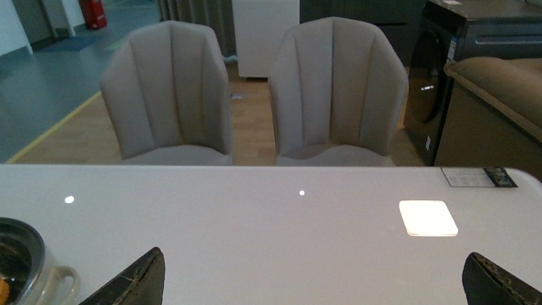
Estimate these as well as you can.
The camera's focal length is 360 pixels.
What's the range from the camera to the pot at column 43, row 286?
about 374mm
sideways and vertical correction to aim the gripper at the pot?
left by 259mm, then down by 212mm
